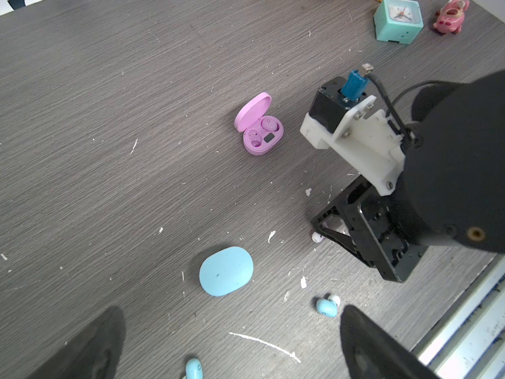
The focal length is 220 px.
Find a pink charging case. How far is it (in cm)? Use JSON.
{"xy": [262, 129], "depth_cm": 29.7}
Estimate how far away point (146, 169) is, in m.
0.297
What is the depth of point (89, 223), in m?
0.271
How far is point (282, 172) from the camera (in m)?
0.302
